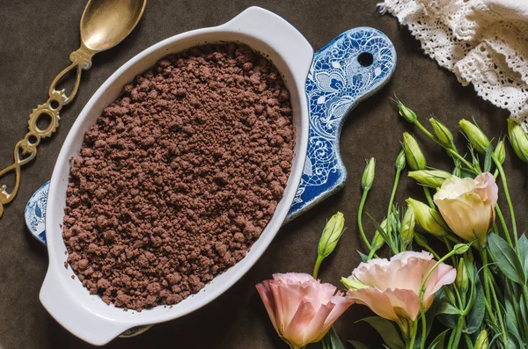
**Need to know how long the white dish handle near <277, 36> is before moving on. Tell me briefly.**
Maybe 5.9 cm.

